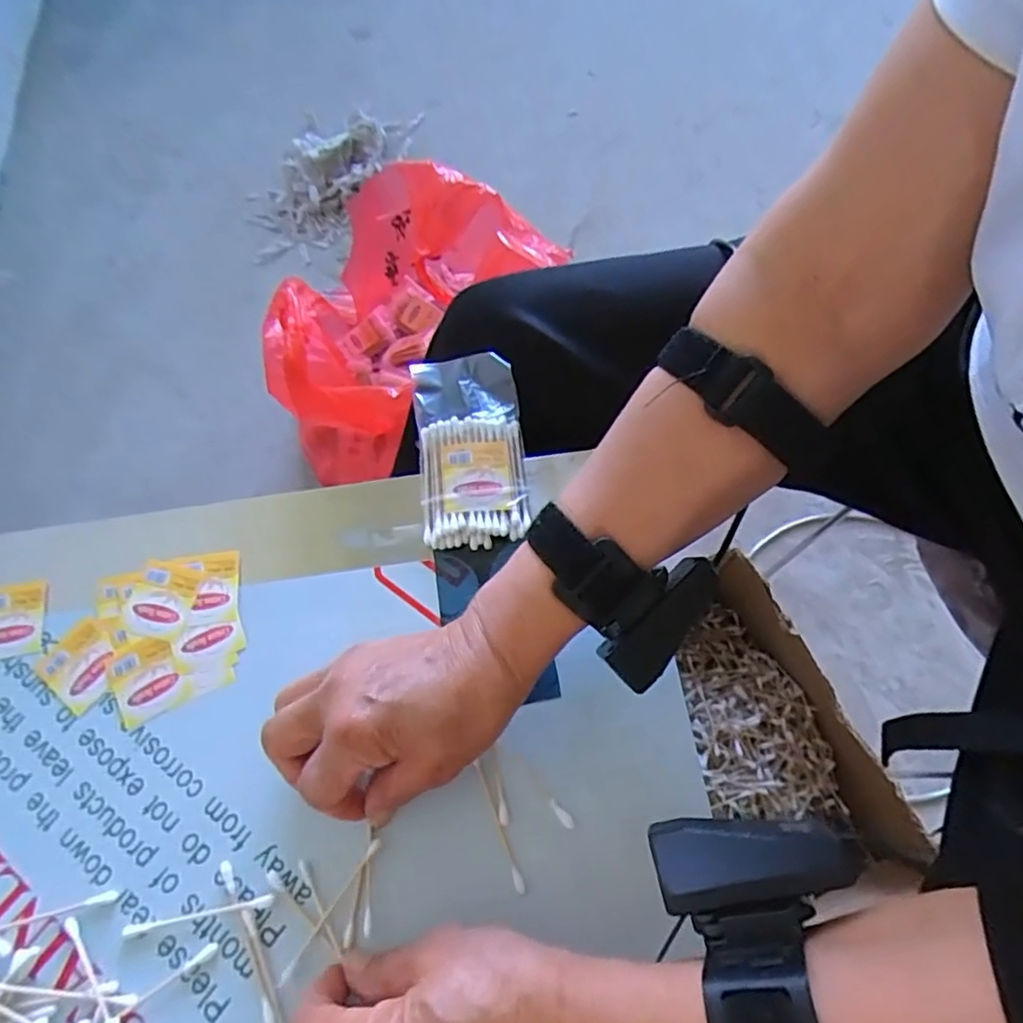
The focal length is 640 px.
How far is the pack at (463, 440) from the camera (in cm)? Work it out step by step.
Edges: (460, 358), (477, 550)
Real size ≈ 11.9 cm
Size in pixels = sqrt((477 - 460)^2 + (550 - 358)^2) = 193 px
Depth = focal length * real size / size in pixels = 640 * 11.9 / 193 = 39.5 cm
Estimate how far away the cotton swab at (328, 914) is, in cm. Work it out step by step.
Edges: (380, 838), (279, 987)
Real size ≈ 8.7 cm
Size in pixels = sqrt((380 - 279)^2 + (987 - 838)^2) = 180 px
Depth = focal length * real size / size in pixels = 640 * 8.7 / 180 = 30.9 cm
